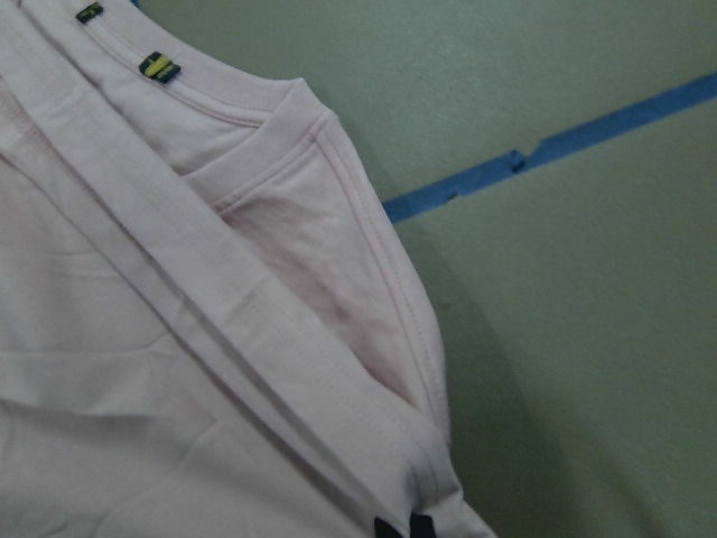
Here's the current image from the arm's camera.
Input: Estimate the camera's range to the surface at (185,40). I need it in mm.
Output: Around 234 millimetres.
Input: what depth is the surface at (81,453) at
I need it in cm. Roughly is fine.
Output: The camera is 20 centimetres from the surface at (81,453).
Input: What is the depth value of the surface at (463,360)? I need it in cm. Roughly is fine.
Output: The camera is 19 centimetres from the surface at (463,360).
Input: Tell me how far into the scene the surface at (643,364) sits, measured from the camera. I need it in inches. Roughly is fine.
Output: 7 inches, roughly.
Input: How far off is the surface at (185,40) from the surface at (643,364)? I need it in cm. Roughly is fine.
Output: They're about 23 centimetres apart.
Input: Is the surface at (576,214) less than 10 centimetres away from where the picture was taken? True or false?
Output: False
